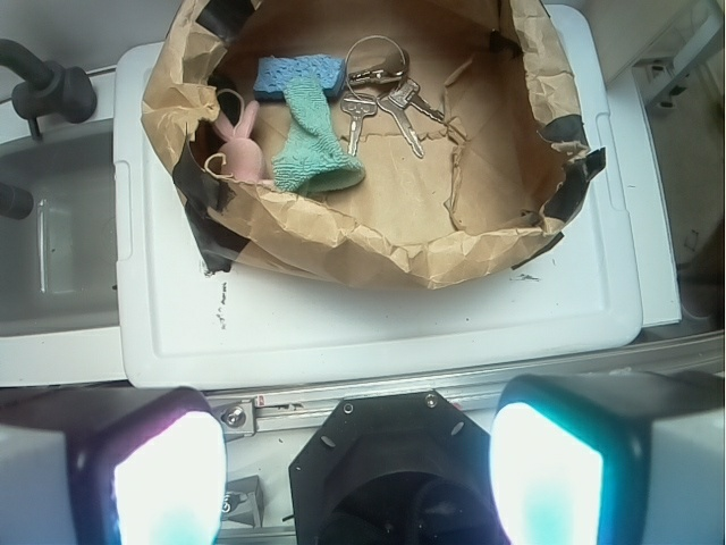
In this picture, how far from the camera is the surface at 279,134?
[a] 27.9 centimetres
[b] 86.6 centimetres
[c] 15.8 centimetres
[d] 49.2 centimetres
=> a
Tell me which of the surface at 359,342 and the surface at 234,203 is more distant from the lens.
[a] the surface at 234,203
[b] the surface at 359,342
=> b
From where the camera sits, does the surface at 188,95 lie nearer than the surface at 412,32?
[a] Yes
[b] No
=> a
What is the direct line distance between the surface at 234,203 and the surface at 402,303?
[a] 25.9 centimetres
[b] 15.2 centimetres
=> b
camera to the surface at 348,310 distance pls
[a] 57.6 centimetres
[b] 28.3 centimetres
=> b
